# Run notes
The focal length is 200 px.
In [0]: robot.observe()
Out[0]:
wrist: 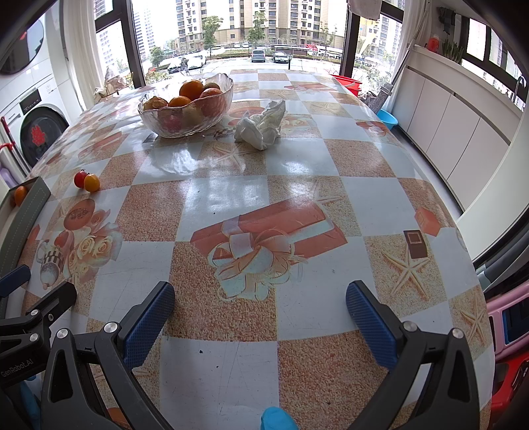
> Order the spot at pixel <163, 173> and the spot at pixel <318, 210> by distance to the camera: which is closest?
spot at pixel <318, 210>
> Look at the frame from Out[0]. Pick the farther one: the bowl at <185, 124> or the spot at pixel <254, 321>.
bowl at <185, 124>
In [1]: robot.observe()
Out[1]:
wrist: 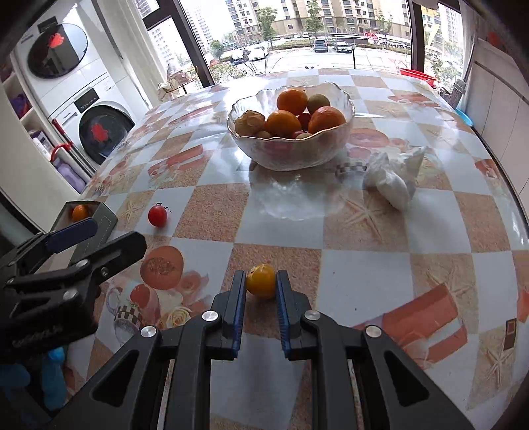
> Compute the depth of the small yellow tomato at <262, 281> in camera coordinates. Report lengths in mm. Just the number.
109
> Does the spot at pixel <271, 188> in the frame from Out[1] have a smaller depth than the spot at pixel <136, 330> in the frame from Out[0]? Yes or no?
No.
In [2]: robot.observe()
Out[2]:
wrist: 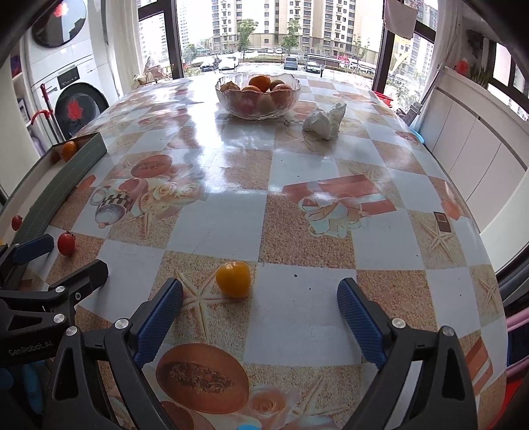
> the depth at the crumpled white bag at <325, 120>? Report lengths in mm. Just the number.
192
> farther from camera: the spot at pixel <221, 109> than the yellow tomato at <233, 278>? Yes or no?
Yes.
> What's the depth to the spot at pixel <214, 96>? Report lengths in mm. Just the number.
332
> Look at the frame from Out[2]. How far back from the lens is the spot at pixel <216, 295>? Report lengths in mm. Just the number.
114
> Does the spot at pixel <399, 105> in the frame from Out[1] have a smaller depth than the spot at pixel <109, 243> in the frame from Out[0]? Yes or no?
No.
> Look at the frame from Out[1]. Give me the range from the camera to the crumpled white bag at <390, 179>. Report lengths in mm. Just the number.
110
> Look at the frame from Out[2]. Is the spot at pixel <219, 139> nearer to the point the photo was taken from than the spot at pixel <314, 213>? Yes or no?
No.
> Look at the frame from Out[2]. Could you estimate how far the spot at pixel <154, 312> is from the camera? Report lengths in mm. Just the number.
78
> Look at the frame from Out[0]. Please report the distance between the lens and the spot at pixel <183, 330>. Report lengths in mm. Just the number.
98
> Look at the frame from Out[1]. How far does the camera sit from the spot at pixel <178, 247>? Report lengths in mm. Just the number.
168
